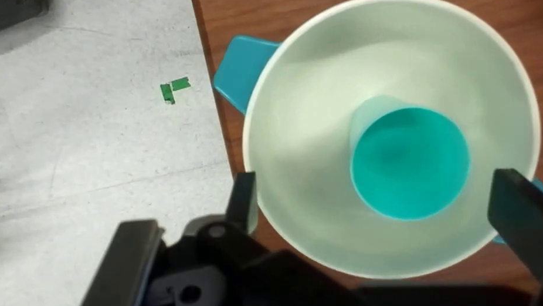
Report the depth value at the cup near (x=409, y=164).
Answer: 0.180 m.
dist the surface at (x=274, y=106) to the pot near (x=304, y=122)?
Answer: 0.028 m.
Distance of the surface at (x=230, y=83) from the lens?
Answer: 0.194 m.
I want to know how far the pot near (x=304, y=122) is from the camera.
Answer: 0.240 m.
